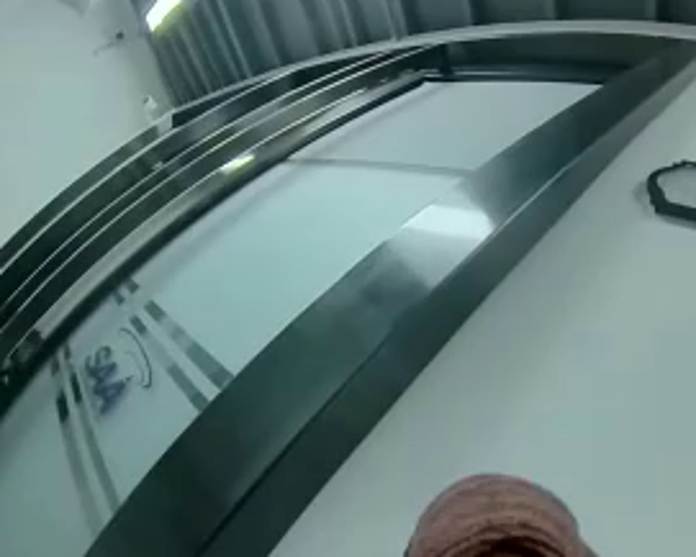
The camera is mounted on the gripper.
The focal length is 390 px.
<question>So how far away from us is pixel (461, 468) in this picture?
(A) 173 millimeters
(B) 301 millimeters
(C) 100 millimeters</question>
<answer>A</answer>
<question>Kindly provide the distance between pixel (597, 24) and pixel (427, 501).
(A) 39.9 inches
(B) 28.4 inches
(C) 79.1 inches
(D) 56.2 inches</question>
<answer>C</answer>
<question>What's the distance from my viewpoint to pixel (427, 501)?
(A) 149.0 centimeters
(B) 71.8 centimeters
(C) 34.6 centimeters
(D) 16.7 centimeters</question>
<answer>D</answer>
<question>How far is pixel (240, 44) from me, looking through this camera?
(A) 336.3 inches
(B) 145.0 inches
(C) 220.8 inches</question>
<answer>B</answer>
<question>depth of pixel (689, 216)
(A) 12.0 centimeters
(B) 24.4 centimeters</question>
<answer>B</answer>
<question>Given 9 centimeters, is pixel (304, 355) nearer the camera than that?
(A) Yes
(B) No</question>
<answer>B</answer>
